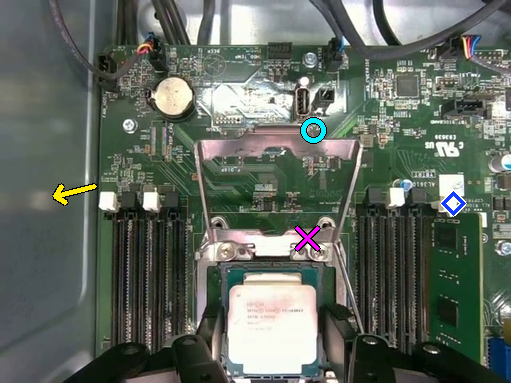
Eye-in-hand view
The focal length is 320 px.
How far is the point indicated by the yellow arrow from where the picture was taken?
13.4 centimeters
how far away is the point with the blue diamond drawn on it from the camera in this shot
14.3 centimeters
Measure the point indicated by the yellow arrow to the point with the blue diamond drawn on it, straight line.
17.6 centimeters
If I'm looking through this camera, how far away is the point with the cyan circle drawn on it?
16.6 centimeters
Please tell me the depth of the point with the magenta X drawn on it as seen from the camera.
15.9 centimeters
